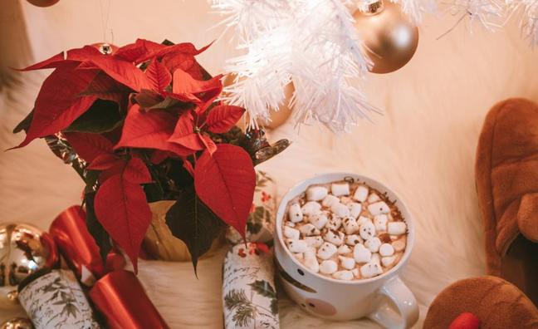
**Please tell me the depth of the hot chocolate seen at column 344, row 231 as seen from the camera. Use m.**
The hot chocolate seen at column 344, row 231 appears at a camera distance of 0.620 m.

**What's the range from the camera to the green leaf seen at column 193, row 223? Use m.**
The green leaf seen at column 193, row 223 is at a depth of 0.561 m.

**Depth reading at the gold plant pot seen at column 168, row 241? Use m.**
The gold plant pot seen at column 168, row 241 has a depth from the camera of 0.640 m.

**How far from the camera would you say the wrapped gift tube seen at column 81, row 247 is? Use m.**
The distance from the camera to the wrapped gift tube seen at column 81, row 247 is 0.643 m.

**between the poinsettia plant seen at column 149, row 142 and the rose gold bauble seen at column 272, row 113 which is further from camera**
Between the poinsettia plant seen at column 149, row 142 and the rose gold bauble seen at column 272, row 113, the greater distance from the camera belongs to the rose gold bauble.

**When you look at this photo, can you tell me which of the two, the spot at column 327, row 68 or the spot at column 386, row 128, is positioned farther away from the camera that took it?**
From the camera's viewpoint, the farther of the spot at column 327, row 68 and the spot at column 386, row 128 is the spot at column 386, row 128.

